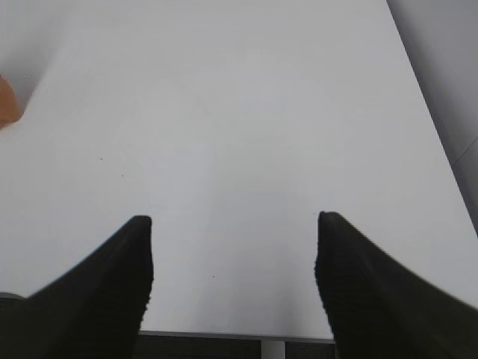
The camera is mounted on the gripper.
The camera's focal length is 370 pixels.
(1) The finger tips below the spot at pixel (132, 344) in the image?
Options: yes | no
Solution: no
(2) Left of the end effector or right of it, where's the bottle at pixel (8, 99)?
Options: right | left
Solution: left
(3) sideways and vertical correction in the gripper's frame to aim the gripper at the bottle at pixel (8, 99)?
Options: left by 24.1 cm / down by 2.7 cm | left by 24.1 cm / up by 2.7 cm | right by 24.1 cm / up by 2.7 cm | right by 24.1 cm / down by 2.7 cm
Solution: left by 24.1 cm / down by 2.7 cm
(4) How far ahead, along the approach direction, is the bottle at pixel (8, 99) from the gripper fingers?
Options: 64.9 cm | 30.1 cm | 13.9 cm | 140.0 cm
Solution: 30.1 cm
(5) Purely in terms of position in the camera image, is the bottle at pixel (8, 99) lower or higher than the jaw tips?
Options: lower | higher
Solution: higher
